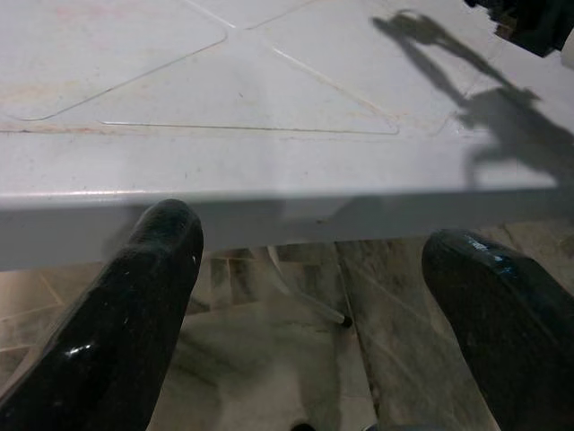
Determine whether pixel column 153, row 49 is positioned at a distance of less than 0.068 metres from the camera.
No.

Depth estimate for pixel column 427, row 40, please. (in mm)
Around 238 millimetres.

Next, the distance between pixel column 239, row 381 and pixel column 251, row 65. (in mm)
762 millimetres

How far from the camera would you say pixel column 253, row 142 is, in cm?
That's 14.3 centimetres.

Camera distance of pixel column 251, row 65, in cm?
16.9 centimetres from the camera.

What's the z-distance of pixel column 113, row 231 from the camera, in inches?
It's roughly 4.9 inches from the lens.

